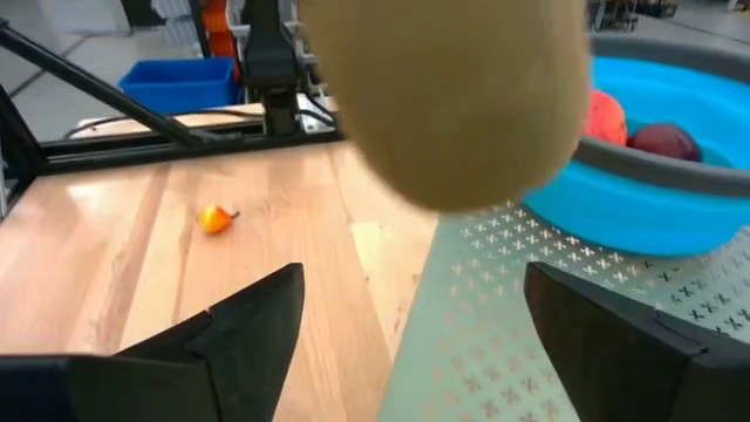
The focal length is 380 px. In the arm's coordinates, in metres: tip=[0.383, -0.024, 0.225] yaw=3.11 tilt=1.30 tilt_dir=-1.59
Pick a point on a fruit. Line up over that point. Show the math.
Fruit: pixel (451, 94)
Spot straight below the gripper: (407, 407)
Offset right in the image ≈ 0.004 m
Offset up in the image ≈ -0.016 m (as if seen from straight overhead; perspective puts the point's pixel above the landing spot)
Image right, in the arm's axes = (cos(yaw), sin(yaw)) = (cos(3.11), sin(3.11)) = (-1.000, 0.032)
Image up, in the arm's axes = (-sin(yaw), cos(yaw)) = (-0.032, -1.000)
Move = offset right * image right + offset up * image up = 0.004 * (-1.000, 0.032) + (-0.016) * (-0.032, -1.000) = (-0.003, 0.016) m
Target = tip + move = (0.383, -0.024) + (-0.003, 0.016) = (0.380, -0.008) m
Distance to move = sqrt((-0.003)^2 + 0.016^2) = 0.016 m
Already lined up (within 0.02 m)? 0.016 < 0.02, so yes
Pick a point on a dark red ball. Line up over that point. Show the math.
Dark red ball: pixel (668, 141)
Spot straight below the gripper: (407, 407)
Offset right in the image ≈ 0.174 m
Offset up in the image ≈ 0.144 m
Image right, in the arm's axes = (cos(yaw), sin(yaw)) = (cos(3.11), sin(3.11)) = (-1.000, 0.032)
Image up, in the arm's axes = (-sin(yaw), cos(yaw)) = (-0.032, -1.000)
Move = offset right * image right + offset up * image up = 0.174 * (-1.000, 0.032) + 0.144 * (-0.032, -1.000) = (-0.179, -0.138) m
Target = tip + move = (0.383, -0.024) + (-0.179, -0.138) = (0.204, -0.162) m
Distance to move = sqrt((-0.179)^2 + (-0.138)^2) = 0.226 m
Already lined up (within 0.02 m)? 0.226 >= 0.02, so no
